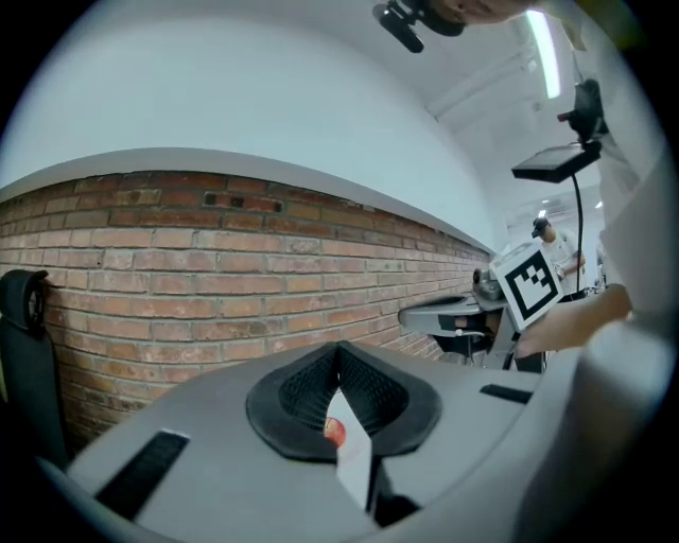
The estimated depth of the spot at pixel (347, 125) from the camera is 45 cm.
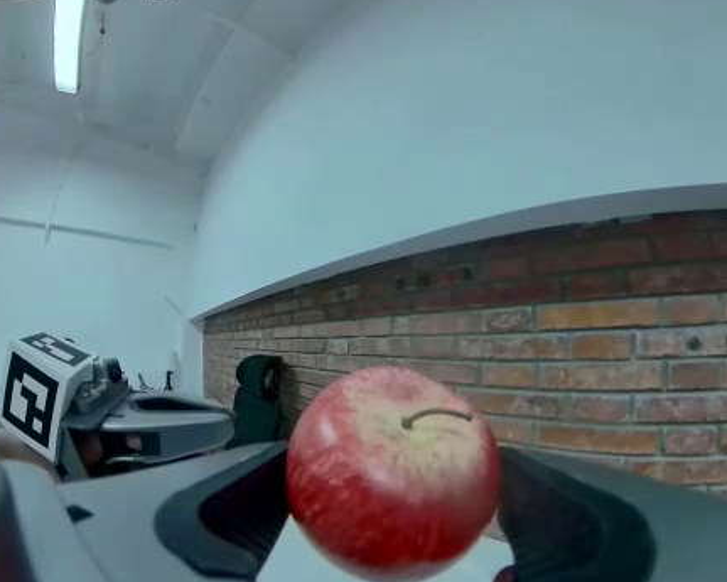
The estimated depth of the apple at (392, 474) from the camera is 5 cm.
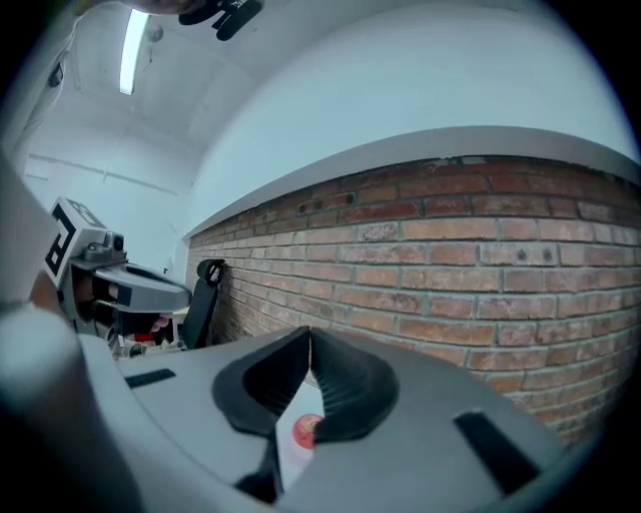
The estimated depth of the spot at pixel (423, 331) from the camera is 29 cm.
